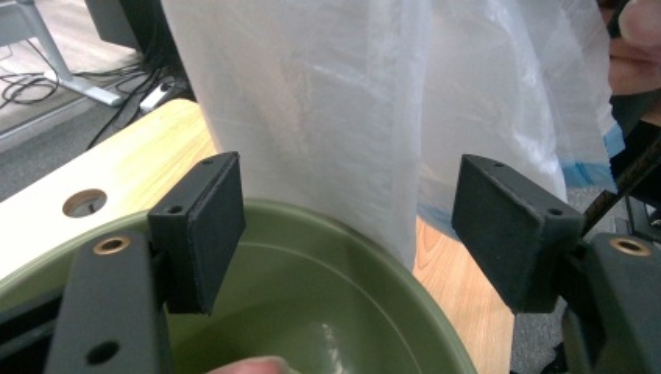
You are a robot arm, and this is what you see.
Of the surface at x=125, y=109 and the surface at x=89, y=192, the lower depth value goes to the surface at x=89, y=192.
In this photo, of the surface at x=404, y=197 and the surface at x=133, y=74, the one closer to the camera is the surface at x=404, y=197.
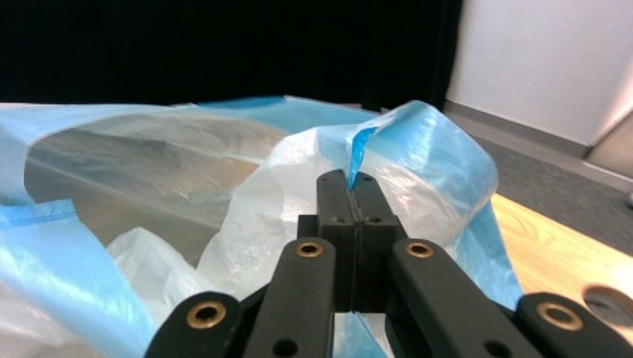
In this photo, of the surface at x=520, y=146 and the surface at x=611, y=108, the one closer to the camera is the surface at x=611, y=108.
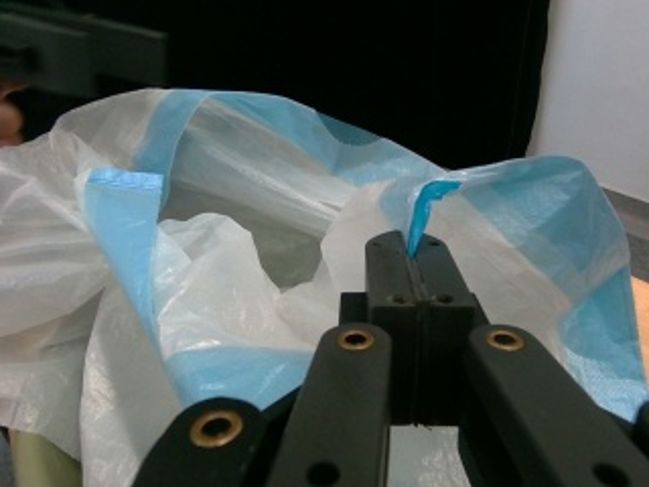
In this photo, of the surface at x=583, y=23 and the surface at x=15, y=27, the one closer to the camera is the surface at x=15, y=27.
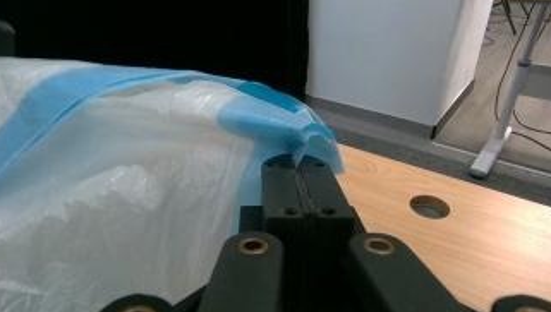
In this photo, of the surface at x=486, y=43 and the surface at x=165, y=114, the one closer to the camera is the surface at x=165, y=114.
